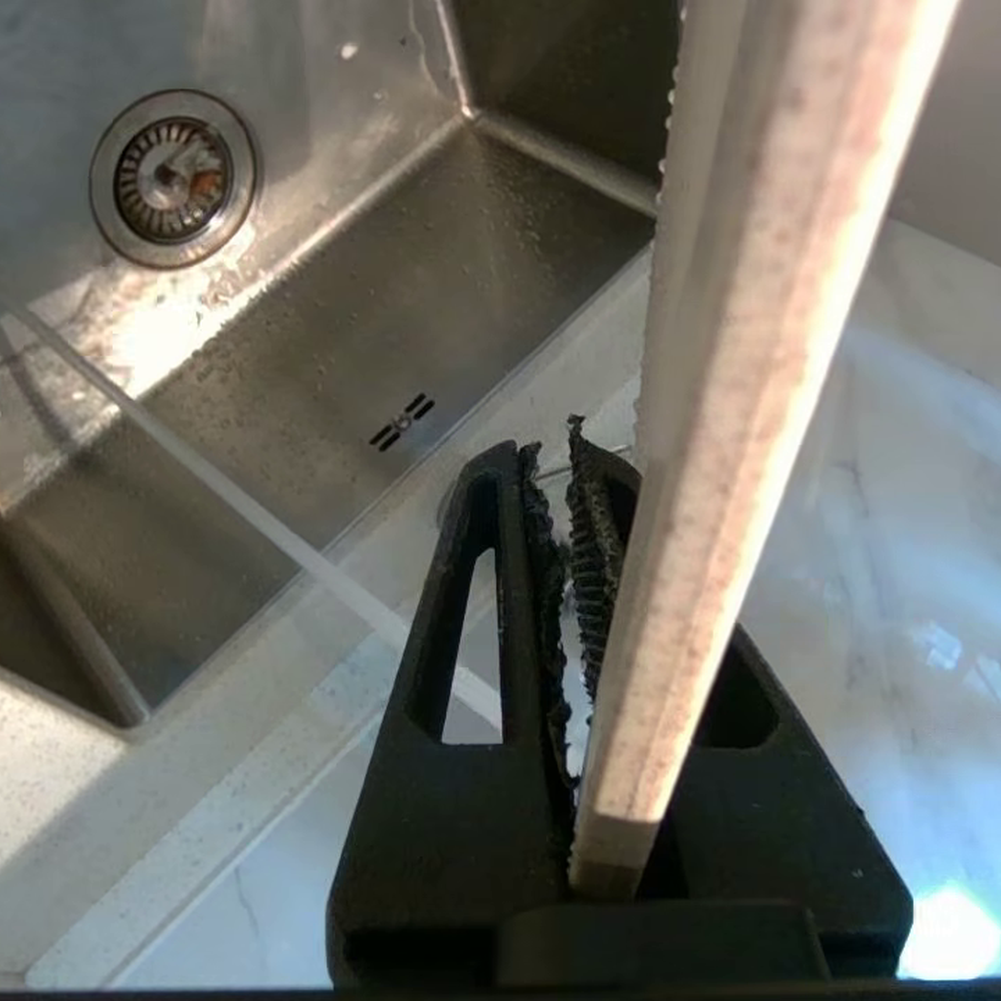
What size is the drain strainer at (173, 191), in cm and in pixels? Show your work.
Actual size ≈ 11.1 cm
Endpoints: (173, 92), (173, 266)
Apparent size = 266 − 92 = 174 px
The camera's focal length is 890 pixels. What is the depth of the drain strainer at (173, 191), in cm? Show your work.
Depth = focal length × actual size ÷ apparent size = 890 × 11.1 ÷ 174 = 56.8 cm
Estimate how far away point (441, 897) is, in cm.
7.2
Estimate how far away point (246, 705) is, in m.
0.58
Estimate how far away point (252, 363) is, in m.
0.65
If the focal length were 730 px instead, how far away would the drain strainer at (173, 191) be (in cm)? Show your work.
Depth = focal length × actual size ÷ apparent size = 730 × 11.1 ÷ 174 = 46.6 cm
